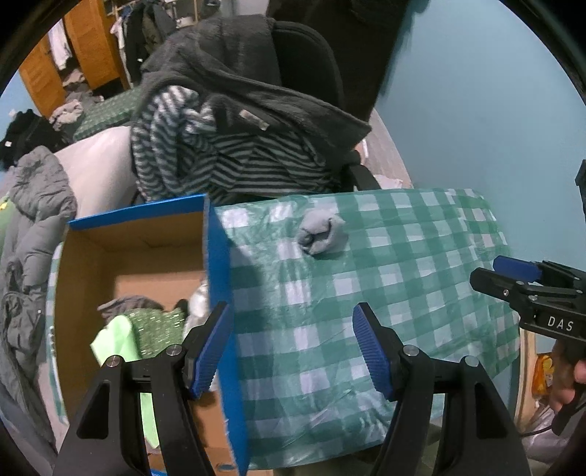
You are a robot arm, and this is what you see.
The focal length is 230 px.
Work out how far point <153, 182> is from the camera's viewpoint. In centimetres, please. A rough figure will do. 40
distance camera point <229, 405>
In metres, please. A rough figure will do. 0.16
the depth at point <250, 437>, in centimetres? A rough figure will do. 21
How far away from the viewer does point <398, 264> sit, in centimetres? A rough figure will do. 31
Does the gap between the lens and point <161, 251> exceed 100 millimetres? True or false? true
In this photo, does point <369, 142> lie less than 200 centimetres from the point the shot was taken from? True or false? true
